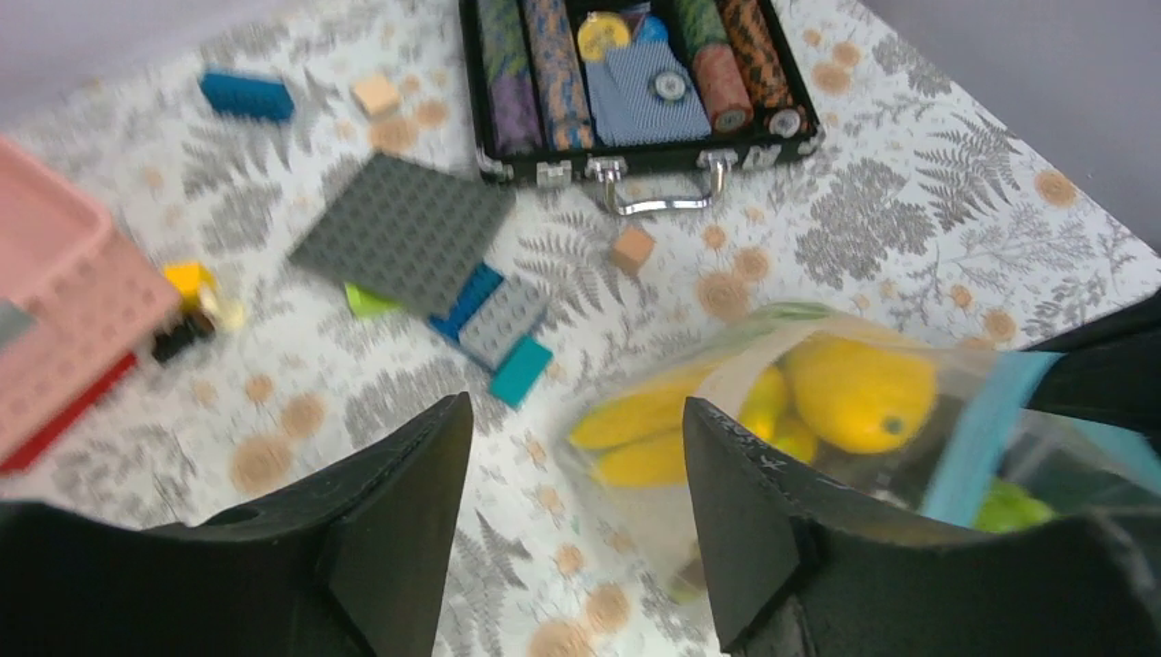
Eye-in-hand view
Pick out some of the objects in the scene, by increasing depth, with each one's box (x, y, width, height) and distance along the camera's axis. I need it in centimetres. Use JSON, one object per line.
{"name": "pink plastic bin", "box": [0, 138, 179, 323], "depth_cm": 33.2}
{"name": "yellow block", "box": [163, 261, 53, 50], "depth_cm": 41.5}
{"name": "gray sponge", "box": [459, 276, 89, 95], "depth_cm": 41.6}
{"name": "green object", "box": [345, 283, 55, 36], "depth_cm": 42.8}
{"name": "teal block", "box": [490, 335, 62, 73], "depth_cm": 43.0}
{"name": "dark blue block", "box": [429, 263, 75, 81], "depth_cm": 44.5}
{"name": "gray sponge", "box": [290, 153, 225, 163], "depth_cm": 44.5}
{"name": "wooden cube", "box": [611, 227, 43, 51], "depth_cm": 46.3}
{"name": "dark blue block", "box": [200, 71, 94, 51], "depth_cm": 47.4}
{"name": "black plastic part", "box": [459, 0, 364, 185], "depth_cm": 49.0}
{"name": "black tool case", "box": [460, 0, 364, 216], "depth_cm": 49.4}
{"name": "wooden cube", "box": [353, 74, 48, 44], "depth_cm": 50.0}

